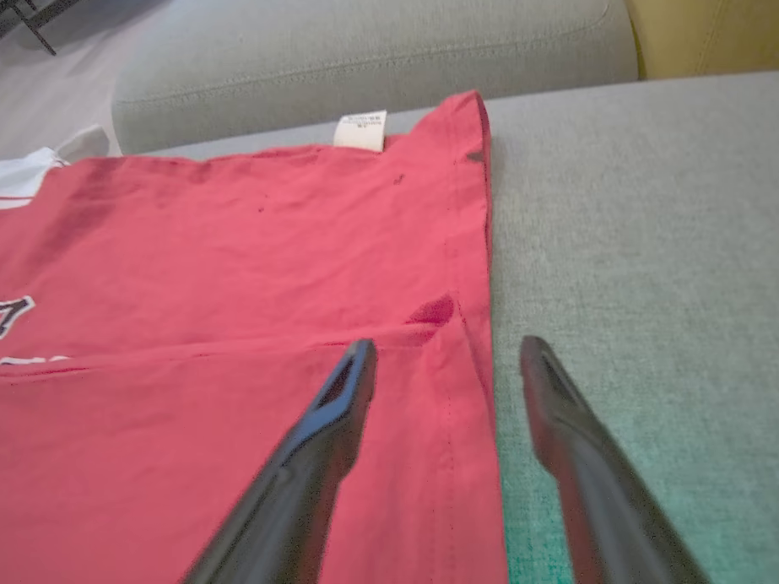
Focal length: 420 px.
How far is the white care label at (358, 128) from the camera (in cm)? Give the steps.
Physical span ≈ 2.6 cm
Endpoints: (337, 127), (384, 131)
Span in pixels = √((384 - 337)² + (131 - 127)²) = 47 px
Depth = focal length × physical span / span in pixels = 420 × 2.6 / 47 = 23.2 cm
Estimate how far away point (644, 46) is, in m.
0.377
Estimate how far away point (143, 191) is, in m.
0.224
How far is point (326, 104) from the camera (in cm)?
38.4
